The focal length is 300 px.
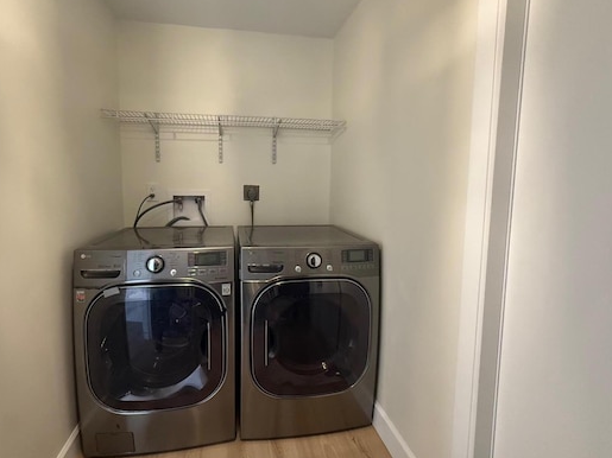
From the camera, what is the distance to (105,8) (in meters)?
1.53

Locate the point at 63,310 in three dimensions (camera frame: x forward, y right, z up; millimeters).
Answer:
(1163, -994, -330)

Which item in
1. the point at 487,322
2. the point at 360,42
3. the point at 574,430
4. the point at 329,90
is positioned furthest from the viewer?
the point at 329,90

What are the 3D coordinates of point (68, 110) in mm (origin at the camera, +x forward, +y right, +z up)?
(1177, -1025, 510)

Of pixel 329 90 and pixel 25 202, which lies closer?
pixel 25 202

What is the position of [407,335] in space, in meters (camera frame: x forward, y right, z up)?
(1.33, 0.41, -0.43)

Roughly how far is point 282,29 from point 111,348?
6.75 ft

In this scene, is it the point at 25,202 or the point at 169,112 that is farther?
the point at 169,112

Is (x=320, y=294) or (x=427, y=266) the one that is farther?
(x=320, y=294)

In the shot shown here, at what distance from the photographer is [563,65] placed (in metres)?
0.78

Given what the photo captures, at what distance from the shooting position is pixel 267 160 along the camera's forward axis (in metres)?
2.07

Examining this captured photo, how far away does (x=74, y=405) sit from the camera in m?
1.27

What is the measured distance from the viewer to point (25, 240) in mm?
929

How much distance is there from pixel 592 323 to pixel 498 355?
1.00 feet

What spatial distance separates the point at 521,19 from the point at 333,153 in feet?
4.44

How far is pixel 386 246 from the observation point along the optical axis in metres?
1.46

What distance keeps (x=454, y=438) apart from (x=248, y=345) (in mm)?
800

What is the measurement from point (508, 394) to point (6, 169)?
5.48 ft

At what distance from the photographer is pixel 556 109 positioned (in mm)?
804

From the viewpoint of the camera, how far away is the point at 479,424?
1.03 m

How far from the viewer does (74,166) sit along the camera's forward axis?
1.23 m

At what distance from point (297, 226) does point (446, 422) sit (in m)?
1.26

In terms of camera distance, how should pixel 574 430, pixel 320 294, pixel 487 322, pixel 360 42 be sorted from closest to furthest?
pixel 574 430
pixel 487 322
pixel 320 294
pixel 360 42
